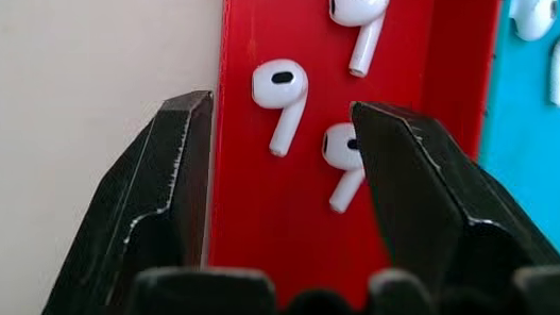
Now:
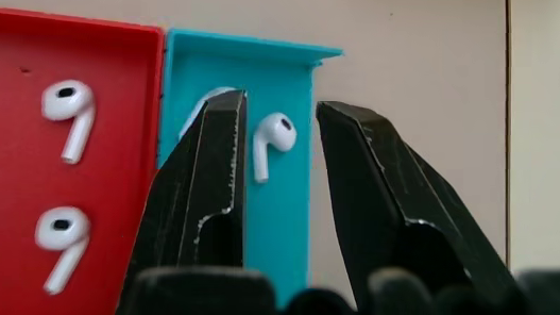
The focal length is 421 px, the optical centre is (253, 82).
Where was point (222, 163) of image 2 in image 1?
on the gripper
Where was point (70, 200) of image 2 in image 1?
hidden
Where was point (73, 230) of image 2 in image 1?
hidden
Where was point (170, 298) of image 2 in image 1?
on the gripper
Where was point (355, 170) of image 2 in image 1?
on the gripper
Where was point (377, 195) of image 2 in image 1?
on the gripper
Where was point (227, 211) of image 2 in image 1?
on the gripper
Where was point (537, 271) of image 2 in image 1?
on the gripper
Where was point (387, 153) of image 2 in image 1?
on the gripper
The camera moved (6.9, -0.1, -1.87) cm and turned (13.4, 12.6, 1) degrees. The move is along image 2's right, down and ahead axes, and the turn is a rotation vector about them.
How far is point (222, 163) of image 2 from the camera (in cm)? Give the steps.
In image 1: it moves with the camera, so can't triangulate
Estimated depth ≈ 6.8 cm
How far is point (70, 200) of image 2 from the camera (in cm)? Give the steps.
In image 1: hidden, so can't triangulate
Estimated depth ≈ 15.0 cm
